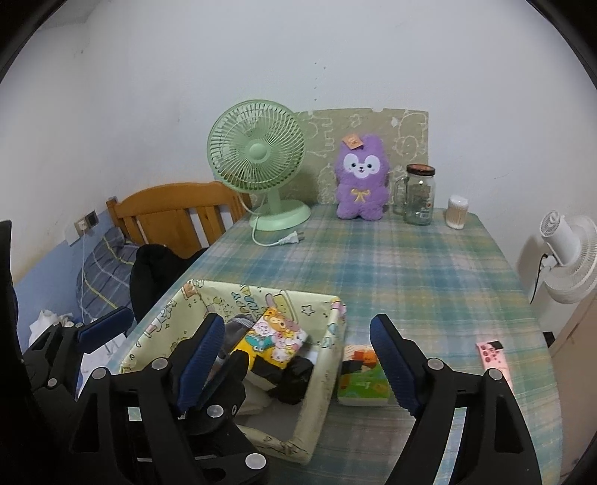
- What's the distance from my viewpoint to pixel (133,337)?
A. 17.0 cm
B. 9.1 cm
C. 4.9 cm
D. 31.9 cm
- D. 31.9 cm
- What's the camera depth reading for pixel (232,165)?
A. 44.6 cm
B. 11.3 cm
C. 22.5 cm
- A. 44.6 cm
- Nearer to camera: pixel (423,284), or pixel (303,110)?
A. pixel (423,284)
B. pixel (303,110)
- A. pixel (423,284)
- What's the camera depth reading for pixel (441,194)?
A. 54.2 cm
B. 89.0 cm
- A. 54.2 cm
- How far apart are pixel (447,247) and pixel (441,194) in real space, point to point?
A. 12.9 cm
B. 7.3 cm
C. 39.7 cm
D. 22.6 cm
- D. 22.6 cm
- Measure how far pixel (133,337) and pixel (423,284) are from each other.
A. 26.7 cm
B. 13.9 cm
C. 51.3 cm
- C. 51.3 cm
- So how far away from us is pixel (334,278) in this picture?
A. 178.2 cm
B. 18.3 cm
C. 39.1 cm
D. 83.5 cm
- C. 39.1 cm
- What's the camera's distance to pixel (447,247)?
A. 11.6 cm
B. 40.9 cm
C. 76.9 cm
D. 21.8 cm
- B. 40.9 cm
